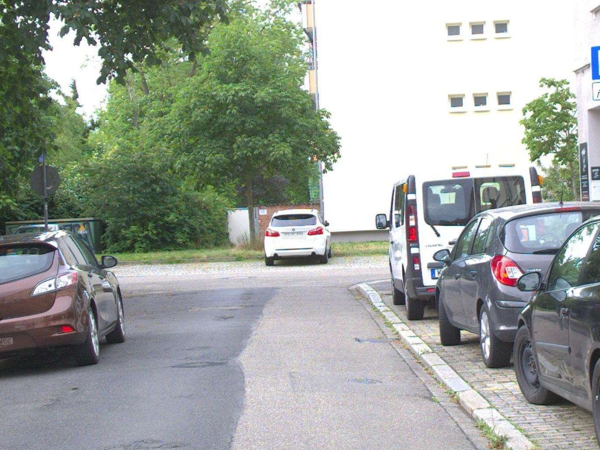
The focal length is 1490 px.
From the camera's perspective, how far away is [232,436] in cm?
1007

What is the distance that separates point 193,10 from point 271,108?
23.2 m

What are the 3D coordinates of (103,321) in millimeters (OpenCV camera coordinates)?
(-2063, 1001, 15681)

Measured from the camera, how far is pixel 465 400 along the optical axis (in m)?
11.9

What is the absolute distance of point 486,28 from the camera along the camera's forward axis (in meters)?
57.8

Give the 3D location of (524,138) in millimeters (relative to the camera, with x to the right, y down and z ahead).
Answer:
(8639, -3321, 57387)

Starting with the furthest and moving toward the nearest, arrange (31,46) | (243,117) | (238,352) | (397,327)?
(243,117)
(31,46)
(397,327)
(238,352)

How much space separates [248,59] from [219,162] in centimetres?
358

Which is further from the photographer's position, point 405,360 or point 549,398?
point 405,360

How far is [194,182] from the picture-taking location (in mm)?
56616

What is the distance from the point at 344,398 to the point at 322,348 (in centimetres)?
447

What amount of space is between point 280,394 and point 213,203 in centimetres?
4496

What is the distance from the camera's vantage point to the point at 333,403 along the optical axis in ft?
38.5

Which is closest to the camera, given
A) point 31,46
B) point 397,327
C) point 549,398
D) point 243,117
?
point 549,398

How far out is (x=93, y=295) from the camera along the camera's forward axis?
15.4 m

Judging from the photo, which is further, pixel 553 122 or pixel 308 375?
pixel 553 122

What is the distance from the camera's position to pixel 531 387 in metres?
11.6

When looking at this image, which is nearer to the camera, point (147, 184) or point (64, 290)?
point (64, 290)

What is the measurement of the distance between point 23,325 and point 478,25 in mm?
44638

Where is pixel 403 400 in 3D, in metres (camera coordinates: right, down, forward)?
(0.84, 1.42, 12.16)

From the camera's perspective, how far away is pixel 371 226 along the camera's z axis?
58.0 m

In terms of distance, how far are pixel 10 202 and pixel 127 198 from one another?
14.1 feet

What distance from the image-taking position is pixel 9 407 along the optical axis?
41.0 ft
